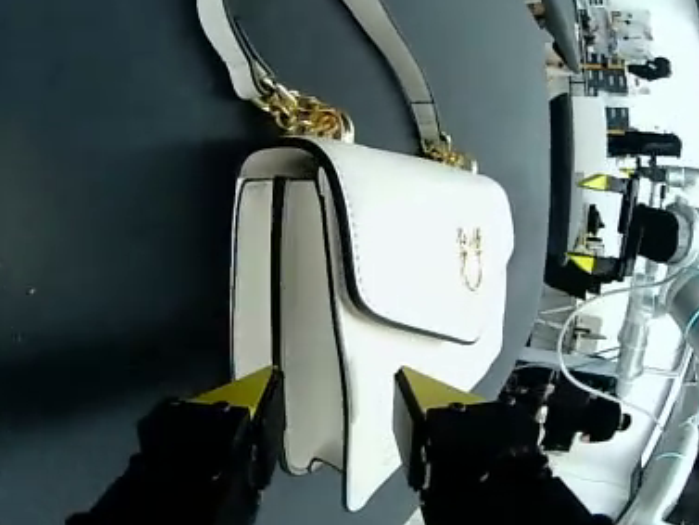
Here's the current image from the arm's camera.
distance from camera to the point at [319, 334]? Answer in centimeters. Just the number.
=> 12.4
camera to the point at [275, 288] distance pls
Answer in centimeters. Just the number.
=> 13.1
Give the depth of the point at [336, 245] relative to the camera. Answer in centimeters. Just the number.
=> 11.6
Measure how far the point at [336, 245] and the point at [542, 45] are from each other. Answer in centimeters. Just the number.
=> 89.4
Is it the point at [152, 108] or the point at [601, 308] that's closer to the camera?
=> point at [152, 108]
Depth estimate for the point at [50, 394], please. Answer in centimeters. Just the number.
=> 9.4
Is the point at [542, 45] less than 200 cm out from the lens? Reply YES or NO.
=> YES
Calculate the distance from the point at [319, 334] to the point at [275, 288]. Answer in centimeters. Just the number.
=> 2.2
